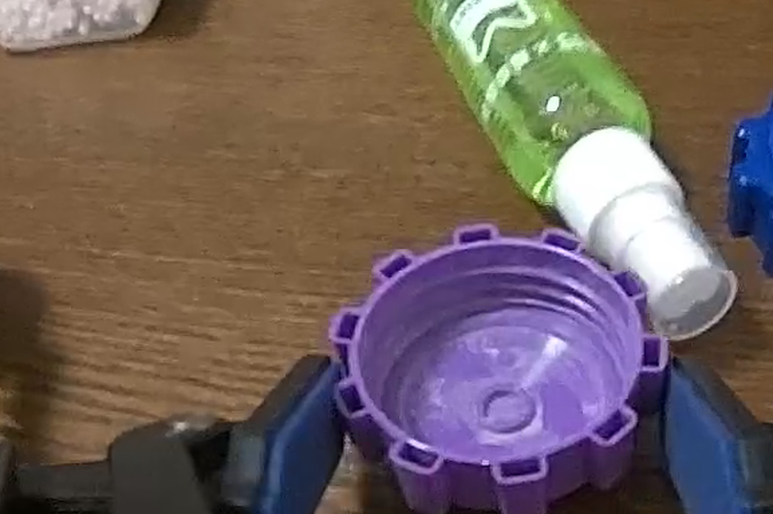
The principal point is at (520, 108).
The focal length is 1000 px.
Determine the 3D coordinates of the green bottle in the camera frame, defined as x right, y down, z forward, and express them in millimeters. (4, -19, 215)
